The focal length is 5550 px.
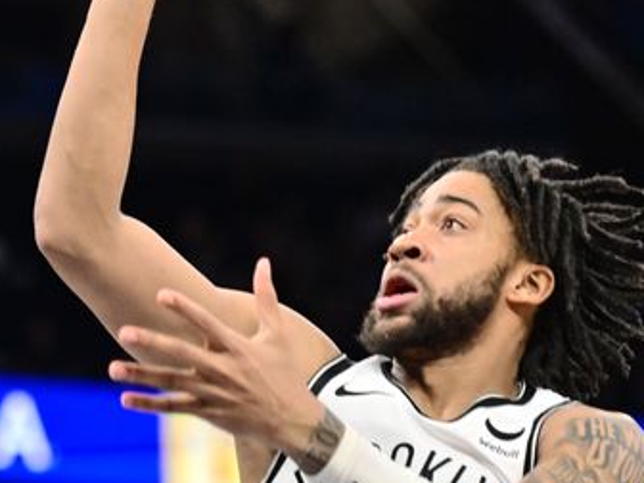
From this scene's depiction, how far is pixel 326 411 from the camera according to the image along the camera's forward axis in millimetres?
8623

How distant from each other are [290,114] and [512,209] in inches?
1491

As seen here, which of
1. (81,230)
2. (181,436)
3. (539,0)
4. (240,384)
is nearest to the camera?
(240,384)

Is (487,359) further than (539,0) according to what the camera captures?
No

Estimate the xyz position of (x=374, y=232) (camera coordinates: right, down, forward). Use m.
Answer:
(0.42, -0.07, 44.44)

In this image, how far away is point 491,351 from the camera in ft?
34.1

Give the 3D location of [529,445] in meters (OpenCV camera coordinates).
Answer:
(0.38, 0.37, 10.04)

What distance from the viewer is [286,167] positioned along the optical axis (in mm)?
49589

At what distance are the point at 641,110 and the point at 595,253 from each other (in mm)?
37514

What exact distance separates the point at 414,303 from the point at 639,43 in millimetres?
41000

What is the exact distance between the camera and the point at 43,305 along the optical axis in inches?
1600

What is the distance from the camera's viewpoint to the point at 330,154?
49.2 metres

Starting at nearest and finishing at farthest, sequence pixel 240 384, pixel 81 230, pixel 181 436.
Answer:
pixel 240 384 → pixel 81 230 → pixel 181 436

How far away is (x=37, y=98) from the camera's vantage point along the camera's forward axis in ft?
151

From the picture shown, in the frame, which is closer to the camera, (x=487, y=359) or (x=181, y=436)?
(x=487, y=359)

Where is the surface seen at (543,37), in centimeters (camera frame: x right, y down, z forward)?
(207, -191, 5179)

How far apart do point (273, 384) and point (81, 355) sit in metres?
30.5

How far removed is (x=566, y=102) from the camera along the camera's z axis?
49897 mm

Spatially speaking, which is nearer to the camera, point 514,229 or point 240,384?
point 240,384

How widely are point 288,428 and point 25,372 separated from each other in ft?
96.6

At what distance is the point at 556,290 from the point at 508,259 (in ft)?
0.84

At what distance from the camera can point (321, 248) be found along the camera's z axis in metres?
44.5

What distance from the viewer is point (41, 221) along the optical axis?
993 cm
